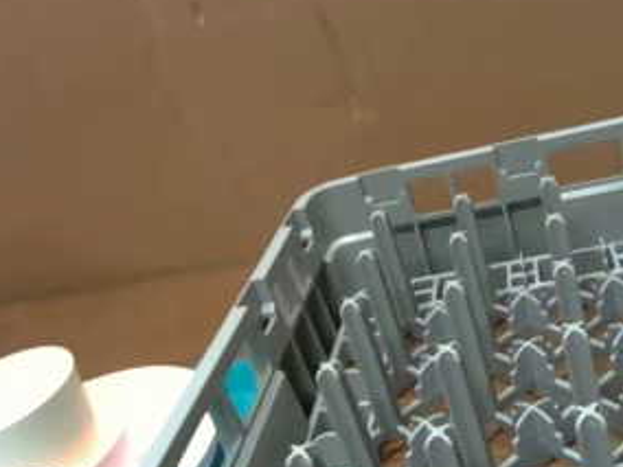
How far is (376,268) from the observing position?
1.418ft

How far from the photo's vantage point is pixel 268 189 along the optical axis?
66.1 centimetres

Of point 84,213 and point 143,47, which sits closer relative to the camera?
point 143,47

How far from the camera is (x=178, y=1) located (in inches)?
23.81

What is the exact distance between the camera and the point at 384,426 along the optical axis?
374mm

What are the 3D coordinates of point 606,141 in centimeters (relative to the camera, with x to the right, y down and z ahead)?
(19.1, -6.0, 44.1)

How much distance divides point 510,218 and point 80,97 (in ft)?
1.338

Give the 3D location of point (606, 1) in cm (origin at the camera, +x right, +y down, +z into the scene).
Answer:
(22.1, -17.4, 51.1)

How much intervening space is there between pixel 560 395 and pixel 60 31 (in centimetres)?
51.9

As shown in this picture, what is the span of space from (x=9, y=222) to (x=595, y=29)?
588mm

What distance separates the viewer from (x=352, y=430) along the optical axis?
32.5cm

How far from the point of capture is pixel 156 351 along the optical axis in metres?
0.591

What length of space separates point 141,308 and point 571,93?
0.428 metres

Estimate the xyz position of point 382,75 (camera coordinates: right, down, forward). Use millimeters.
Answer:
(60, -129, 585)

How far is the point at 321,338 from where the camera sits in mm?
452

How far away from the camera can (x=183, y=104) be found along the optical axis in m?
0.647

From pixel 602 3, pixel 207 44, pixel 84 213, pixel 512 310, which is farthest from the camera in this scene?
pixel 84 213

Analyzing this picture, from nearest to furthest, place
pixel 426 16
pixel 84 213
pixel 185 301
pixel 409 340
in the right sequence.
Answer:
pixel 409 340
pixel 426 16
pixel 185 301
pixel 84 213

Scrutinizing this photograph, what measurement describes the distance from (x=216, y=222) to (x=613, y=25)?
391mm

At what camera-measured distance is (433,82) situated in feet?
1.885

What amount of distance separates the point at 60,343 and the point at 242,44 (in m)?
0.313

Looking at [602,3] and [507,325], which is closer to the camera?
[507,325]

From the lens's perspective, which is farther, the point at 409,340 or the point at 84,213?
the point at 84,213
